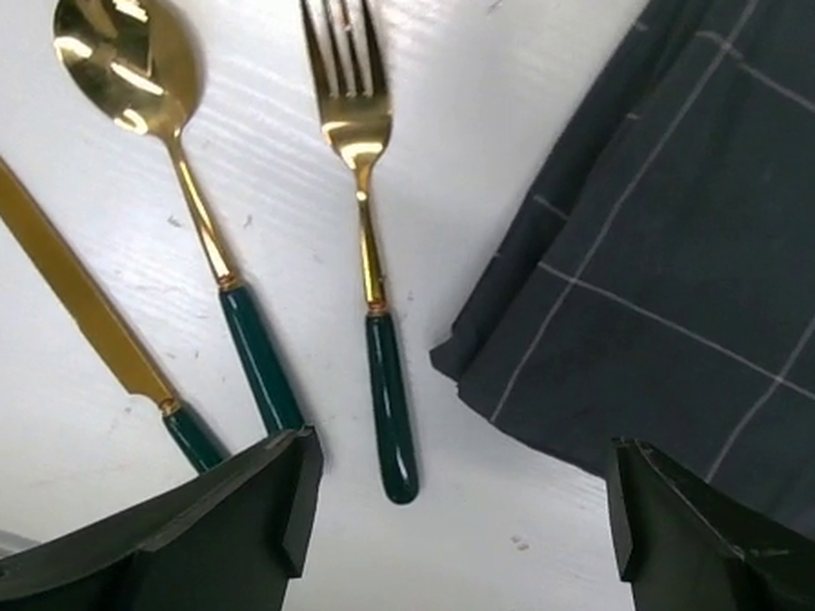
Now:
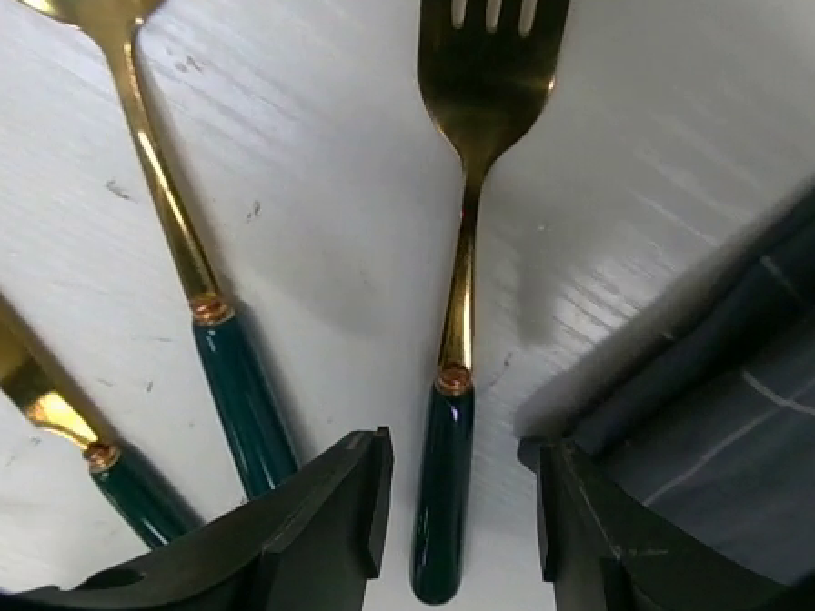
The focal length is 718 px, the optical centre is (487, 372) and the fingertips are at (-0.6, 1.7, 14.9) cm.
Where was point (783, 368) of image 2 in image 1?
[563, 255]
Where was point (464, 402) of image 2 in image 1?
[383, 321]
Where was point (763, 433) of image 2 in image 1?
[569, 308]
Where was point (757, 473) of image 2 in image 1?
[583, 343]
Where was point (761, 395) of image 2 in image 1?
[556, 276]
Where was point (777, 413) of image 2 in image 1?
[571, 290]
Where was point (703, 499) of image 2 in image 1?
[553, 368]
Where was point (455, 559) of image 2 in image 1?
[411, 456]
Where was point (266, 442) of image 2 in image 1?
[272, 382]
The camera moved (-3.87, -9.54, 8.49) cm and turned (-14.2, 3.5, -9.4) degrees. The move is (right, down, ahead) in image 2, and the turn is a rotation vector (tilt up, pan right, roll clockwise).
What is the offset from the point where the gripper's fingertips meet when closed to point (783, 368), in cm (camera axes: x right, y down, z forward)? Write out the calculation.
Match in image 1: (563, 255)
Lens distortion: small
Without the rotation = (563, 255) rotated by (14.2, -3.5, 9.4) degrees = (557, 74)
Disparity in y = 74 - 368 = -294 px
Pixels from centre = 74 - 372 = -298 px
Depth = (focal length · move down - pixels from centre · move ahead) / disparity = (718 · (-9.54) - (-298) · 8.49) / (-294) = (-6849.72 - (-2530.02)) / (-294) = -4319.7 / (-294) = 14.7 cm
Right of the camera = (x - centre x) · depth / focal length = (783 - 487) · 14.7 / 718 = 6.1 cm
Down from the camera = (y - centre y) · depth / focal length = (368 - 372) · 14.7 / 718 = -0.1 cm
Offset = (right, down, depth) - fingertips = (6.1, -0.1, 14.7) - (-0.6, 1.7, 14.9) = (6.7, -1.8, -0.2) cm
If I closed now, would that point be between the fingertips? no
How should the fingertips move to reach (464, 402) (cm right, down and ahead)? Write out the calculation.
Match in image 1: (383, 321)
Lens distortion: small
Without the rotation = (383, 321) rotated by (14.2, -3.5, 9.4) degrees = (357, 113)
Disparity in y = 113 - 402 = -289 px
Pixels from centre = 113 - 372 = -259 px
Depth = (focal length · move down - pixels from centre · move ahead) / disparity = (718 · (-9.54) - (-259) · 8.49) / (-289) = (-6849.72 - (-2198.91)) / (-289) = -4650.81 / (-289) = 16.1 cm
Right of the camera = (x - centre x) · depth / focal length = (464 - 487) · 16.1 / 718 = -0.5 cm
Down from the camera = (y - centre y) · depth / focal length = (402 - 372) · 16.1 / 718 = 0.7 cm
Offset = (right, down, depth) - fingertips = (-0.5, 0.7, 16.1) - (-0.6, 1.7, 14.9) = (0.1, -1.0, 1.2) cm
If I closed now, would that point be between the fingertips? maybe
